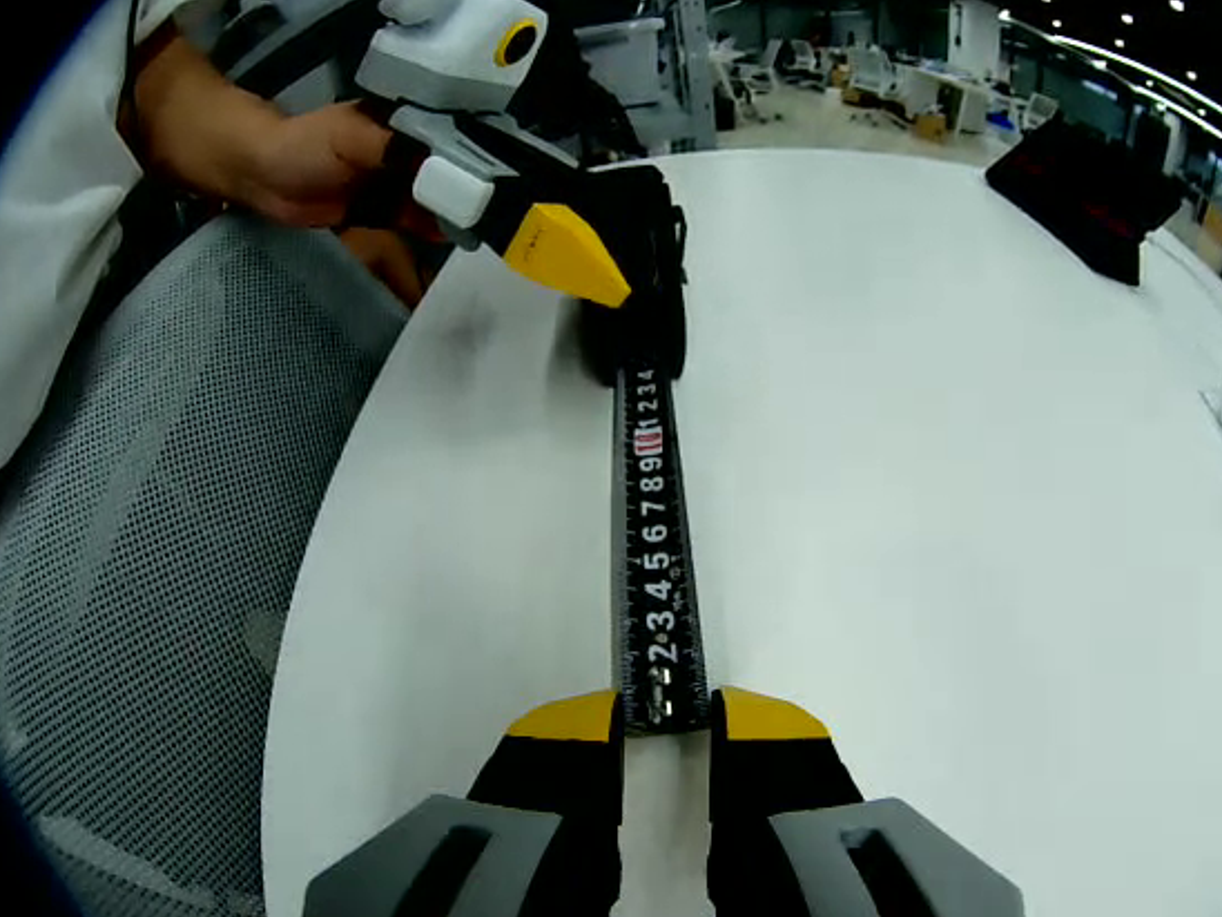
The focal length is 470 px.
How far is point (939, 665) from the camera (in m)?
0.121
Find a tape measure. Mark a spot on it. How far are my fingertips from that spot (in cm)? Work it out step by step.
Where the fingertips would meet: pixel (683, 670), depth ≈ 12.5 cm
Tape measure: pixel (654, 590), depth ≈ 12.9 cm
Forward = object depth - fingertip depth = 12.9 - 12.5 = 0.4 cm
Right of the fingertips ≈ -0.8 cm
Down from the fingertips ≈ -2.4 cm
Total distance = √(forward² + right² + down²) = √(0.4² + (-0.8)² + (-2.4)²) = 2.6 cm
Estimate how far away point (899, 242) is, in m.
0.276
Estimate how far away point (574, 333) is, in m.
0.237
